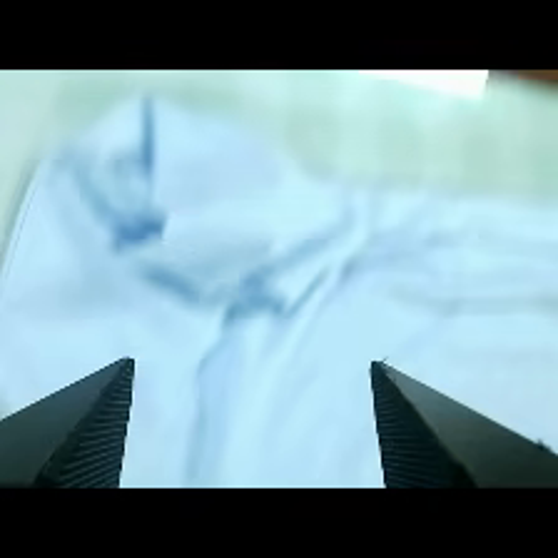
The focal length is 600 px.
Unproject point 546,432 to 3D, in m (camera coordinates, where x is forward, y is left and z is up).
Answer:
(0.492, -0.236, -0.118)

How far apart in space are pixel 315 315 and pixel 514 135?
0.253 meters

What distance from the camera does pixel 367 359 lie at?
429 millimetres

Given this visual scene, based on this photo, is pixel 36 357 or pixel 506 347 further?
pixel 506 347

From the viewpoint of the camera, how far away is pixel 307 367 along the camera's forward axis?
40.9 cm

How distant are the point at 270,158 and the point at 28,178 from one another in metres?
0.159

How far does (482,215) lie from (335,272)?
148mm

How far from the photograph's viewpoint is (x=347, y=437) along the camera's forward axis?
417mm

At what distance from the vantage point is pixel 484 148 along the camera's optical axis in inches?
19.49

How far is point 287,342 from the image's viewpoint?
405 millimetres

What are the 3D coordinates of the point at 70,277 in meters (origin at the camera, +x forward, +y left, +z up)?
(0.351, 0.111, 0.006)

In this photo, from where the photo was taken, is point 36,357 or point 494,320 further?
point 494,320

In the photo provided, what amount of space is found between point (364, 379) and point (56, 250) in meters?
0.225

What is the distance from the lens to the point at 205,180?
1.288ft

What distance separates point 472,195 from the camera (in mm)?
484

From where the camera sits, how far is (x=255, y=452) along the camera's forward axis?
38.7 centimetres

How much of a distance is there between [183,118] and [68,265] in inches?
4.83

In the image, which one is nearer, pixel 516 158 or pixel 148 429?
pixel 148 429

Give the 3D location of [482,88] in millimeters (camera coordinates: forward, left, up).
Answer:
(506, -188, 170)

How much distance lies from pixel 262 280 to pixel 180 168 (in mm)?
91

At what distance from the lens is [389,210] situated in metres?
0.450
